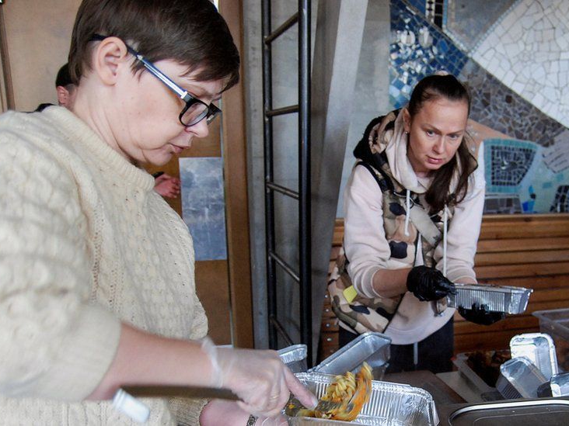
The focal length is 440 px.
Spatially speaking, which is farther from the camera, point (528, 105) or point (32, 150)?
point (528, 105)

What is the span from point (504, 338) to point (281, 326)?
1.84 m

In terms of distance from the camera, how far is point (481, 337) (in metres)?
3.20

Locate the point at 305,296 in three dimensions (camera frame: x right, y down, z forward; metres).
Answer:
(0.10, 0.39, 2.07)

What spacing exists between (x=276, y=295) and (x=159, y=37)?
224 cm

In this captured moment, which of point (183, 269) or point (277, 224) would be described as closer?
point (183, 269)

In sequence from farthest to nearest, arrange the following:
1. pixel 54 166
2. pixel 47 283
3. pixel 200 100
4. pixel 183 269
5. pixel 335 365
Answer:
pixel 335 365, pixel 183 269, pixel 200 100, pixel 54 166, pixel 47 283

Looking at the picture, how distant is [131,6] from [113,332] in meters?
0.48

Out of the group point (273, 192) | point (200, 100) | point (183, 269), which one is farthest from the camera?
point (273, 192)

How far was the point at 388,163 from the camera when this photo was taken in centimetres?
173

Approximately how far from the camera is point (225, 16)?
8.44 ft

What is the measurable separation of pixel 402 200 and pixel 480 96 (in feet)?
5.38

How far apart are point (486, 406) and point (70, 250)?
0.86m

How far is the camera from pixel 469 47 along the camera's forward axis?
2873 mm

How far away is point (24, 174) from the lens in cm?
52

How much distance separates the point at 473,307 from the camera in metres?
1.34

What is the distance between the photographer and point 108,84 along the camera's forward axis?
0.70 metres

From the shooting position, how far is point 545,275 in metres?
3.20

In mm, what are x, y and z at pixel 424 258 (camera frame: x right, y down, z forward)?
(583, 192, 1817)

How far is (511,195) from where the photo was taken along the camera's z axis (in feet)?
10.1

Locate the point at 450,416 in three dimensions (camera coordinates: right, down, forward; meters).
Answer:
(0.34, 0.41, 0.88)

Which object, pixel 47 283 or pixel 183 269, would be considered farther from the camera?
pixel 183 269

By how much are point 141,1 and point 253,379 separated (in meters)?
0.59
